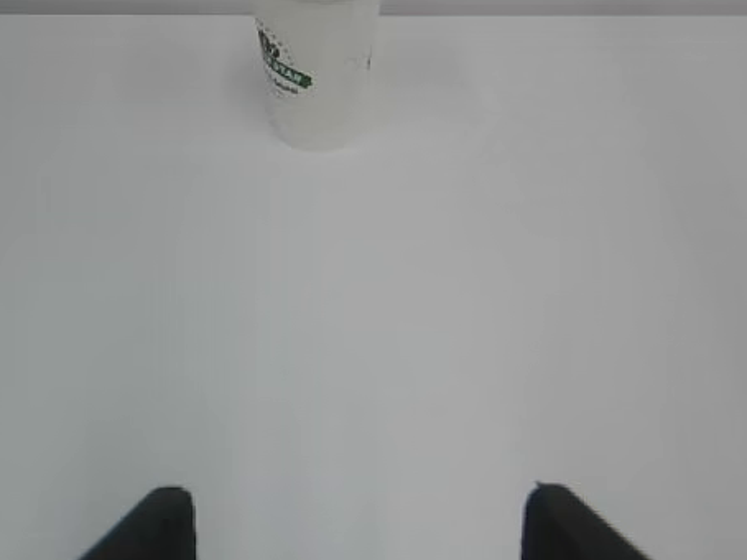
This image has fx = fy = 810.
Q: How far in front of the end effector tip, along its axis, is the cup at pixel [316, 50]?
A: Roughly 15.7 in ahead of the tips.
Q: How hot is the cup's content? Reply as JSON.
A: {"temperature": null, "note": "can't tell from the photo"}
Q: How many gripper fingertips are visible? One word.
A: Two
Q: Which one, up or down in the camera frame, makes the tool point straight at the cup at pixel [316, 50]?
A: Up from the camera's view.
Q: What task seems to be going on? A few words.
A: Possibly reaching for a cup
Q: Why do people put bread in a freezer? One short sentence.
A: Freezing bread keeps it from going mouldy or stale for longer.
